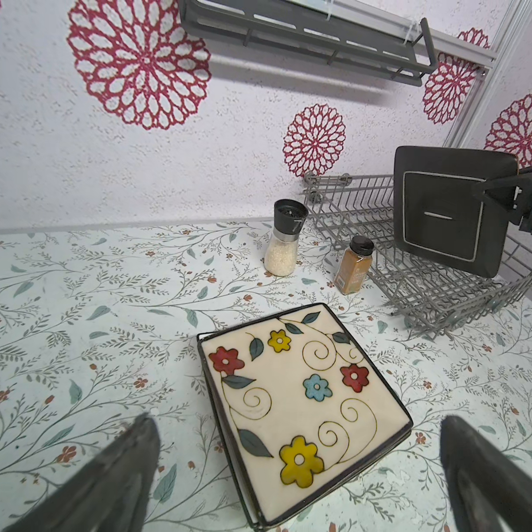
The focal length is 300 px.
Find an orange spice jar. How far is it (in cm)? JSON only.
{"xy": [356, 261], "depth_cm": 54.4}
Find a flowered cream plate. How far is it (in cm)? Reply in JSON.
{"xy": [312, 414], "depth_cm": 36.1}
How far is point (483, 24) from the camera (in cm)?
73.0
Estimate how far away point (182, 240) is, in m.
0.605
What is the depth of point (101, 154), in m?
0.547
